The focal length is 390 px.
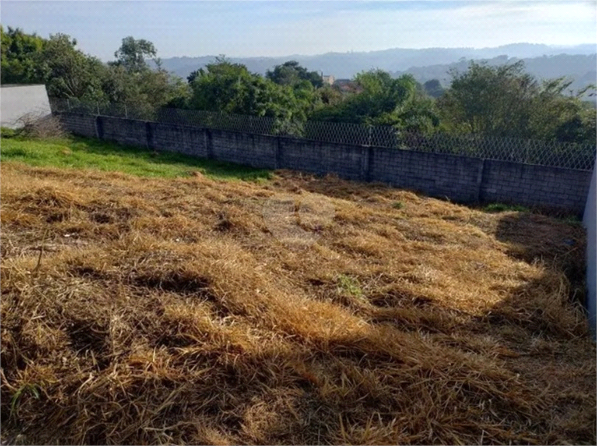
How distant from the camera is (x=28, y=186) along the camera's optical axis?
447 cm

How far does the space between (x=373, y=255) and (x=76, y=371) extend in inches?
103

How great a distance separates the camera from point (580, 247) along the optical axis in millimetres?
4547

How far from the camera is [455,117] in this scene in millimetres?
13844

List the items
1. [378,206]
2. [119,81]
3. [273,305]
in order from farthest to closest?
1. [119,81]
2. [378,206]
3. [273,305]

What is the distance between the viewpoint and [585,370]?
1.99 metres

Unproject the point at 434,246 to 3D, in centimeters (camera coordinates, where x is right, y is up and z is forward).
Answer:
(146, -25, 421)

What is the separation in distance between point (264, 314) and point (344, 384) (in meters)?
0.62

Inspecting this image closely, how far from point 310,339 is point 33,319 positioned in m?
1.42

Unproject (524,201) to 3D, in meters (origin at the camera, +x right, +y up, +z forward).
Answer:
(4.02, 0.38, 6.99)

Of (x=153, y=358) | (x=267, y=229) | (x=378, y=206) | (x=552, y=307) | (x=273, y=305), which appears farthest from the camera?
(x=378, y=206)

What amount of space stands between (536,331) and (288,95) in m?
10.5

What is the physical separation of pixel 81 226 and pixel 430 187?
6239 mm

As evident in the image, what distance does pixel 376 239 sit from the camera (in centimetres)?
424

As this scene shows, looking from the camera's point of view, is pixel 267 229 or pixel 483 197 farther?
pixel 483 197

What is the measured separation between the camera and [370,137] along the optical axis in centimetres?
812

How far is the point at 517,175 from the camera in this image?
6.94 metres

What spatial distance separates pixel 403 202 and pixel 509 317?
14.0 feet

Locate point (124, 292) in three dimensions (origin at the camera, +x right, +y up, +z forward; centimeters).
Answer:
(-100, -40, 226)

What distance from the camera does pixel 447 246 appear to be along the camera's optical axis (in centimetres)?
430

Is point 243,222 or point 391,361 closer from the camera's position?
point 391,361

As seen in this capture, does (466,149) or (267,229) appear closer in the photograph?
(267,229)

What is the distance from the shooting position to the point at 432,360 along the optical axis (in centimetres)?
190
